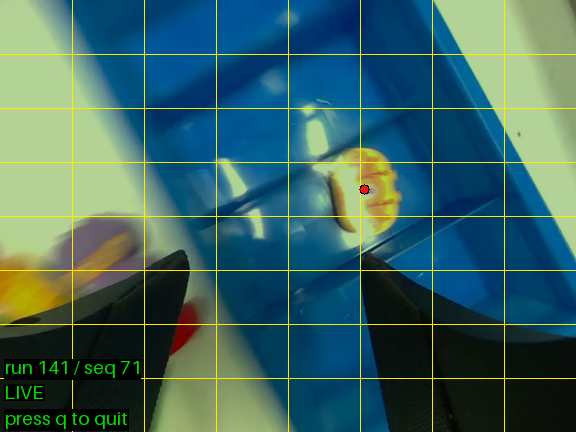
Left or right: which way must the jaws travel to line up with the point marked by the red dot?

right

